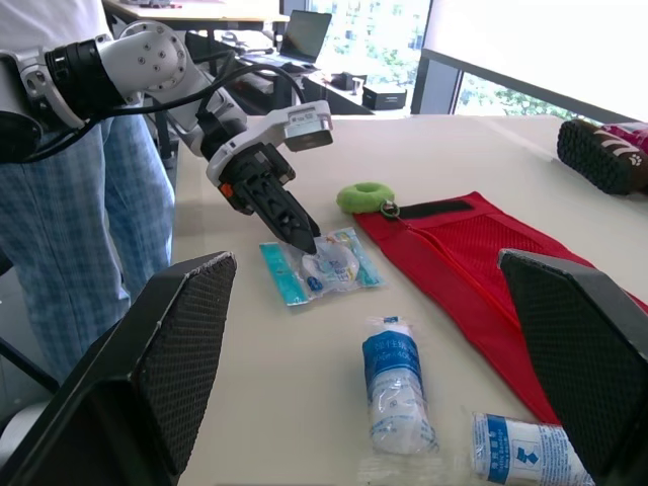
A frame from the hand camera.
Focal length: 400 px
Looking at this photo, is point 136,260 farther from the camera than point 100,23? yes
Looking at this photo, is point 567,406 farther from the camera than point 484,420? no
Looking at this photo, is point 145,425 farther from the camera than point 322,233? no
Need depth of point 182,207 from the camera. I need it in cm. Just the number. 44.7
What distance separates point 100,23 from point 484,420? I need it in cm. Just the number. 66.5
How far are point 145,425 and point 567,406 from each other? I need it in cm. Just the number. 7.6
